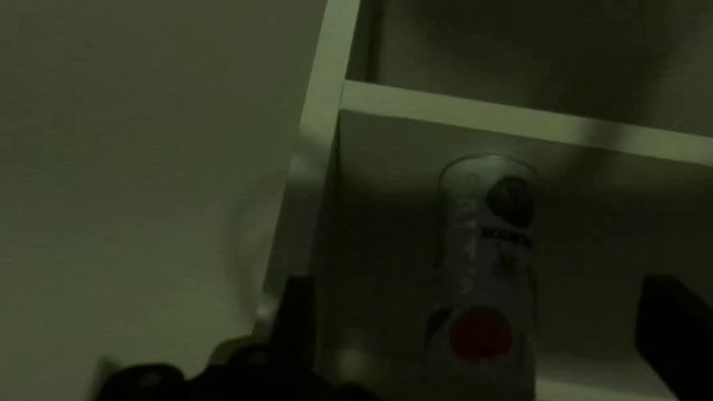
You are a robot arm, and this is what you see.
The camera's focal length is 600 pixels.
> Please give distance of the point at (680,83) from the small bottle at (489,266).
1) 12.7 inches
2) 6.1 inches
1) 12.7 inches
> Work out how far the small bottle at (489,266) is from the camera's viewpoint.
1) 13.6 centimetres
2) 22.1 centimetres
2) 22.1 centimetres
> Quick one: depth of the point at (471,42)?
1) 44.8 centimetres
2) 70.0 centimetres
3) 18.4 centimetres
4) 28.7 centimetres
1) 44.8 centimetres
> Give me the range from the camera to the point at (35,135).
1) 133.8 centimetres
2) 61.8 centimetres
2) 61.8 centimetres
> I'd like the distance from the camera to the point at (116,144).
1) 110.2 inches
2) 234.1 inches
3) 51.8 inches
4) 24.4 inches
4) 24.4 inches
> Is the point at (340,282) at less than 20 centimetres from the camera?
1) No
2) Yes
1) No
